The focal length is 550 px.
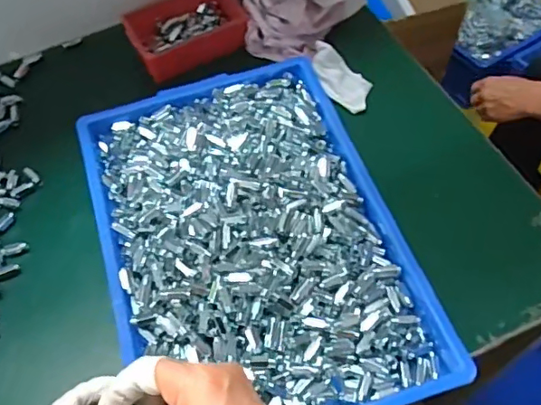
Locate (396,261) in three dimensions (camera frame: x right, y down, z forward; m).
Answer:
(0.124, 0.059, 0.546)

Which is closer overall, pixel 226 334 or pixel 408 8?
pixel 226 334

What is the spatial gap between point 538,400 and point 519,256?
0.800m

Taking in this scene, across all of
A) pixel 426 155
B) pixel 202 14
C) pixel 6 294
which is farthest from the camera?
pixel 202 14

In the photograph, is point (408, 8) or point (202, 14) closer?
point (202, 14)

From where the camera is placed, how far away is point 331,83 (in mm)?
711

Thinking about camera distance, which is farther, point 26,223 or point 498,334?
point 26,223

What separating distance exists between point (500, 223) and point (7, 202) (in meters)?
0.558

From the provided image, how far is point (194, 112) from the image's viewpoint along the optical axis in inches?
26.21

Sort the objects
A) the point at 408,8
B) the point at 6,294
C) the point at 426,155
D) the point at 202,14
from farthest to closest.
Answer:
the point at 408,8 → the point at 202,14 → the point at 426,155 → the point at 6,294

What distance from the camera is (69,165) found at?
0.654m

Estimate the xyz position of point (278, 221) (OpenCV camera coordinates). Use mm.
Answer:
(8, 20, 562)

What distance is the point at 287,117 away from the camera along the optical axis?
651mm

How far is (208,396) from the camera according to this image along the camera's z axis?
0.892 feet

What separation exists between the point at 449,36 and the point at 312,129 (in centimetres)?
82.5

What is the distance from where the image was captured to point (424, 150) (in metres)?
0.662

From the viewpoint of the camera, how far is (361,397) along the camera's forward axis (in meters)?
0.491

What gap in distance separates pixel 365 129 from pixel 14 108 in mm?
458

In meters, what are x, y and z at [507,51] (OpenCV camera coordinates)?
(0.707, -0.448, 1.681)

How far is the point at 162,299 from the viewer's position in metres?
0.514

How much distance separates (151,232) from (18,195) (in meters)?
0.189

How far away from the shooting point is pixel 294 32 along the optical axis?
0.711 m

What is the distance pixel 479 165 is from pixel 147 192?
375 millimetres
